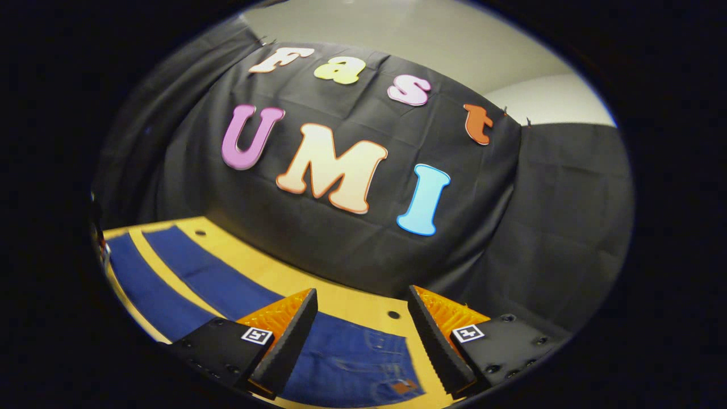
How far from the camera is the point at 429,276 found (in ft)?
2.309

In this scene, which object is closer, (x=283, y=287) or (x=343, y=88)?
(x=283, y=287)

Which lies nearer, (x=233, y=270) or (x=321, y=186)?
(x=233, y=270)

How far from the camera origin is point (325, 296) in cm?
54.6

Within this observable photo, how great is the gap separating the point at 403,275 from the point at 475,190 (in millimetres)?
518

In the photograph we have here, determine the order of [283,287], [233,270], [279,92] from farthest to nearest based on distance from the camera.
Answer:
[279,92], [283,287], [233,270]

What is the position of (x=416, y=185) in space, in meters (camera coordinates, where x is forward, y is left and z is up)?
(0.674, -0.196, 0.103)

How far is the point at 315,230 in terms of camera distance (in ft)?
2.077

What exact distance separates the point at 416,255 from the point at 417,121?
63.6cm

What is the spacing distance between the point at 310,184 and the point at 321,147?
0.538 ft

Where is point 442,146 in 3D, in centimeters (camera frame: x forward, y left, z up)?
(69.0, -33.4, 30.7)

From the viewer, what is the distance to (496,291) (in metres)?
0.578

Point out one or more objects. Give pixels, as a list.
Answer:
- jeans [347,358]

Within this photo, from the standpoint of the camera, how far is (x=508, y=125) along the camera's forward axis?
704 mm

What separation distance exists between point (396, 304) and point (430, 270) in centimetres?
21.4

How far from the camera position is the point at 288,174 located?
0.605 meters

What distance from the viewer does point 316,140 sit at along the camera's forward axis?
624 mm

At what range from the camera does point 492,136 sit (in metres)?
0.711
